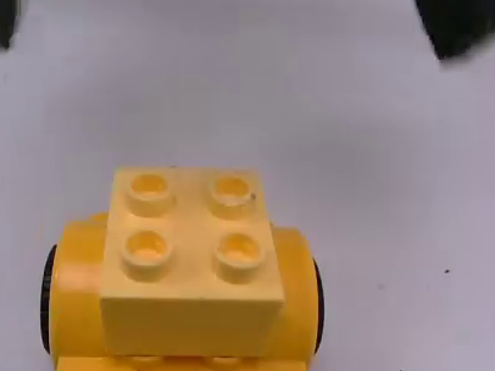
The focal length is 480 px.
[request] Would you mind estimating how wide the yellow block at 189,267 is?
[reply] 3.2 cm.
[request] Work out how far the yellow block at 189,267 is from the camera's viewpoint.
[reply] 8.7 cm.
